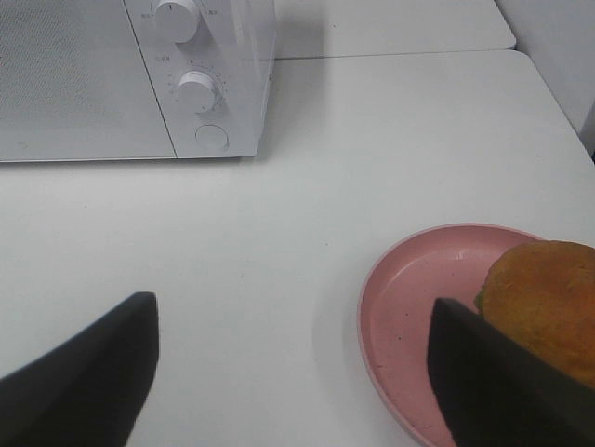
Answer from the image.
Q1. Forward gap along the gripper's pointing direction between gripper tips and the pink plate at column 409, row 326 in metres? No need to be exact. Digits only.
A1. 0.20

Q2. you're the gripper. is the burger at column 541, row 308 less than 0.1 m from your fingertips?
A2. No

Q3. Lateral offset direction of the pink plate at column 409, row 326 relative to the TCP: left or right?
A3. right

